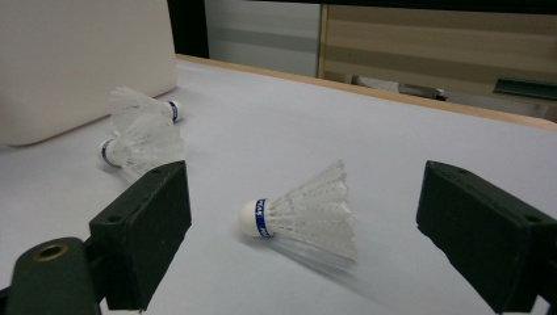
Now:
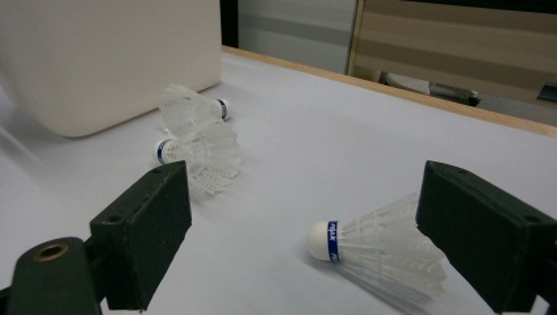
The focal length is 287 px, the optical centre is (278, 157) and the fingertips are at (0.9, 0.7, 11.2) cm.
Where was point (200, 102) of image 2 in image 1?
[149, 104]
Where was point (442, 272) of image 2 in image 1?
[350, 230]
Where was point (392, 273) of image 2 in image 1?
[313, 240]
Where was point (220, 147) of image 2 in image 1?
[165, 143]
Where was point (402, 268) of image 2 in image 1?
[320, 232]
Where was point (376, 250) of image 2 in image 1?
[298, 218]
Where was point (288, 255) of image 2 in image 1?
[224, 235]
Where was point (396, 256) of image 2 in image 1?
[315, 222]
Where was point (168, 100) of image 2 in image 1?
[117, 104]
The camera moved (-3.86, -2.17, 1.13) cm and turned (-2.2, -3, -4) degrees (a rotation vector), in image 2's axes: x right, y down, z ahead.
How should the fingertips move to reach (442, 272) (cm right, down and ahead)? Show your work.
Match in image 1: (350, 230)
Lens distortion: small
With the camera's turn undone = (350, 230) rotated by (2.2, 3, 4) degrees = (360, 225)
Disparity in x = 360 - 442 = -82 px
Pixels from centre = 360 - 278 = 82 px
Depth = (focal length · move right - pixels from centre · move ahead) / disparity = (287 · (-3.86) - 82 · 1.13) / (-82) = (-1107.82 - 92.66) / (-82) = -1200.48 / (-82) = 14.6 cm
Right of the camera = (x - centre x) · depth / focal length = (442 - 278) · 14.6 / 287 = 8.3 cm
Down from the camera = (y - centre y) · depth / focal length = (272 - 157) · 14.6 / 287 = 5.9 cm
From the fingertips = (right, down, depth) - fingertips = (8.3, 5.9, 14.6) - (0.9, 0.7, 11.2) = (7.4, 5.2, 3.4) cm
Between the fingers? no
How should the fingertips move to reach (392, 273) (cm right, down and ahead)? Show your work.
Match in image 1: (313, 240)
Lens distortion: small
With the camera's turn undone = (313, 240) rotated by (2.2, 3, 4) degrees = (322, 231)
Disparity in x = 322 - 392 = -70 px
Pixels from centre = 322 - 278 = 44 px
Depth = (focal length · move right - pixels from centre · move ahead) / disparity = (287 · (-3.86) - 44 · 1.13) / (-70) = (-1107.82 - 49.72) / (-70) = -1157.54 / (-70) = 16.5 cm
Right of the camera = (x - centre x) · depth / focal length = (392 - 278) · 16.5 / 287 = 6.6 cm
Down from the camera = (y - centre y) · depth / focal length = (273 - 157) · 16.5 / 287 = 6.7 cm
From the fingertips = (right, down, depth) - fingertips = (6.6, 6.7, 16.5) - (0.9, 0.7, 11.2) = (5.7, 6.0, 5.3) cm
Between the fingers? no
